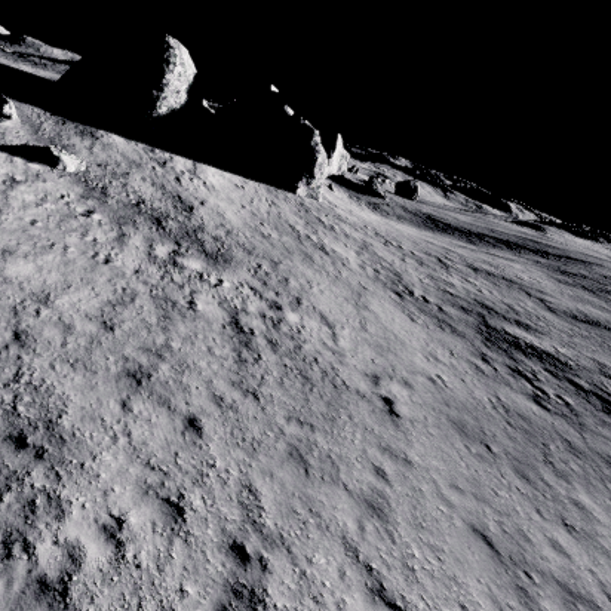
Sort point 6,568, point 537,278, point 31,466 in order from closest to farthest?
point 6,568, point 31,466, point 537,278

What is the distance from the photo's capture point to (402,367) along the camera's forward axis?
1687cm

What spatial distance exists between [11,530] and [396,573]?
614 cm

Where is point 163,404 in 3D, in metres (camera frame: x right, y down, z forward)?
(-3.05, 2.09, 10.67)

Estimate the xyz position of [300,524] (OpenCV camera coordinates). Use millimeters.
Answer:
(-70, 3934, 9008)

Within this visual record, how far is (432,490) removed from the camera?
36.7ft

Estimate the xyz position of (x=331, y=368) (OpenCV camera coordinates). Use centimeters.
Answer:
(84, 191, 1504)

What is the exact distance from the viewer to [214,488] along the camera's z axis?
9077 mm

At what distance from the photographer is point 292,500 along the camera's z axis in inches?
373

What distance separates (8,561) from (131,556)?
1.54 metres

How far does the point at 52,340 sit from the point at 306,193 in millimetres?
31197

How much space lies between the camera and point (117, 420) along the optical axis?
31.9ft

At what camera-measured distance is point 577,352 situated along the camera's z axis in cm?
2495

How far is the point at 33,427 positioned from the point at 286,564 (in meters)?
4.98

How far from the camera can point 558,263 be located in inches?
2478

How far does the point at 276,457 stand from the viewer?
10451 mm

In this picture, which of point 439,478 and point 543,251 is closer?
point 439,478

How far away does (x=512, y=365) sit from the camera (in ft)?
67.0

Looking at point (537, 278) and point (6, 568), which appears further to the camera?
point (537, 278)

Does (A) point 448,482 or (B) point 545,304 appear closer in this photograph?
(A) point 448,482

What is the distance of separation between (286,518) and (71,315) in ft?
24.6

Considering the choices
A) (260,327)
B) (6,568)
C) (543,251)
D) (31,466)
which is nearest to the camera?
(6,568)

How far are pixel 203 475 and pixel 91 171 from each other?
18445 mm
